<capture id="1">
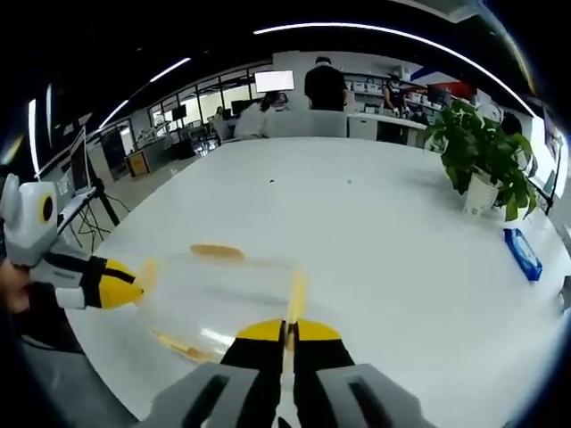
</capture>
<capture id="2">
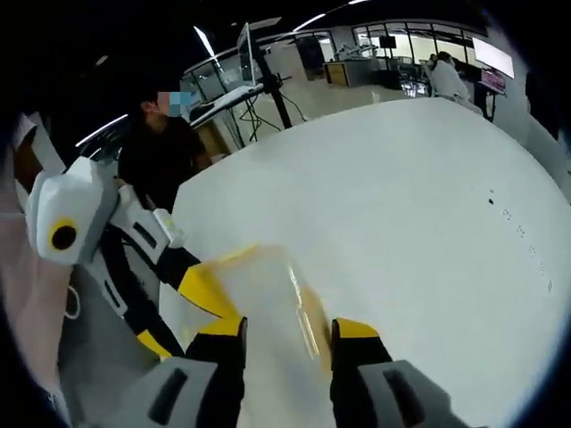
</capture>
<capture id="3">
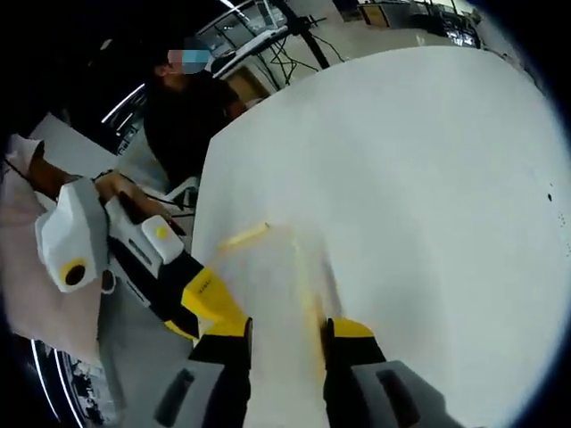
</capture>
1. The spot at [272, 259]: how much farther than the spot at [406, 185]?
0.05 meters
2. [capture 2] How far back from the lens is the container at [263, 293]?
0.21 meters
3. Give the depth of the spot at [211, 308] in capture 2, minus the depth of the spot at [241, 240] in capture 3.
-0.15 meters
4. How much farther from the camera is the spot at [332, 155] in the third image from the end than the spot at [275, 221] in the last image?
0.43 meters
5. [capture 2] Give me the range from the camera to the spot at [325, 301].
0.18 meters
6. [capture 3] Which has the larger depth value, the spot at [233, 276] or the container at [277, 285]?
The spot at [233, 276]
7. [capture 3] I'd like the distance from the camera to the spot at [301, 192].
0.23 meters
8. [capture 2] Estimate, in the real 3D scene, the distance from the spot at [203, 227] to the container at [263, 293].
0.18 meters
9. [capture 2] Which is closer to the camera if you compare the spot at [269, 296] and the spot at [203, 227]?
The spot at [269, 296]
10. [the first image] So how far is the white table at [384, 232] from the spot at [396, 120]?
2.75 meters
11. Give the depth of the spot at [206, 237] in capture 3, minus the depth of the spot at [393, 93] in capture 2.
-2.02 meters
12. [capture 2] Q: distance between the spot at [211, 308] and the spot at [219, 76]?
5.85 meters
